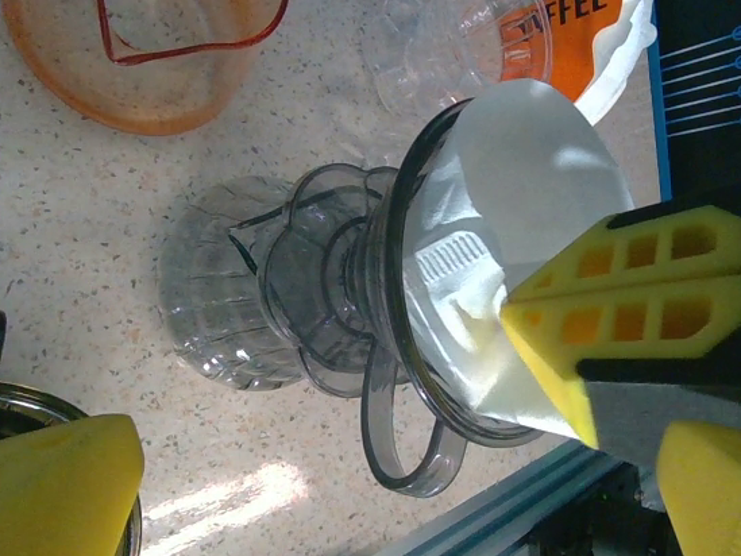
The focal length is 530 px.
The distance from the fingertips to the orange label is 40.4 centimetres.
